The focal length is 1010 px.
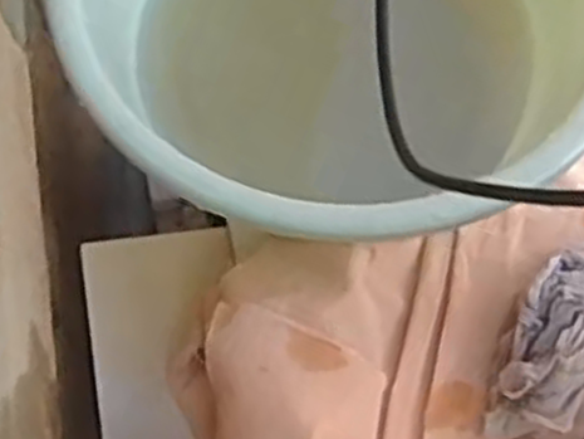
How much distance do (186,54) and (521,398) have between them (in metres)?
0.291

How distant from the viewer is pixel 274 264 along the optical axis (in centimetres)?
57.9

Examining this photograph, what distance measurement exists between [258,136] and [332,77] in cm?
6.1

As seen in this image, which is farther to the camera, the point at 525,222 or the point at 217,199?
the point at 525,222

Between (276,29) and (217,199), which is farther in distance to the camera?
(276,29)

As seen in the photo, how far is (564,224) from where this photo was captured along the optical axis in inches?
24.23

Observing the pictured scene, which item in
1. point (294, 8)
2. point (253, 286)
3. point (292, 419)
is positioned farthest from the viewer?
point (294, 8)

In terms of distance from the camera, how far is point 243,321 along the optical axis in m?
0.547

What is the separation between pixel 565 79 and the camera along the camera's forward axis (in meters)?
0.631

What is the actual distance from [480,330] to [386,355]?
0.061m

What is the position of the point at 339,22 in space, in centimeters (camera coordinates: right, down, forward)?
(3.0, -12.3, 63.3)

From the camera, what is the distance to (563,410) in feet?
1.772

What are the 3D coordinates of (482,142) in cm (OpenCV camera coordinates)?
(12.5, -5.0, 66.9)

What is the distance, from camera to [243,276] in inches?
22.56

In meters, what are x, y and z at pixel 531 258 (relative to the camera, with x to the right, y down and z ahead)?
(0.143, 0.023, 0.609)

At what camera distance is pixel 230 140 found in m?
0.657

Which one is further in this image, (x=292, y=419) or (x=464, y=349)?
(x=464, y=349)

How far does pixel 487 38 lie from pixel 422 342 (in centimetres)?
21.8

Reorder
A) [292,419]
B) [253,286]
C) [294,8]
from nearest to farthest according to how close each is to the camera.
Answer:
[292,419] < [253,286] < [294,8]

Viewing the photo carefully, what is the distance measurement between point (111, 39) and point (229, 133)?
96mm

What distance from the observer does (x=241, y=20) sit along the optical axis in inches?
24.92

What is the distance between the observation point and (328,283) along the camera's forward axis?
0.582 metres

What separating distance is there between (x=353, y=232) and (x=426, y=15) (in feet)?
0.726
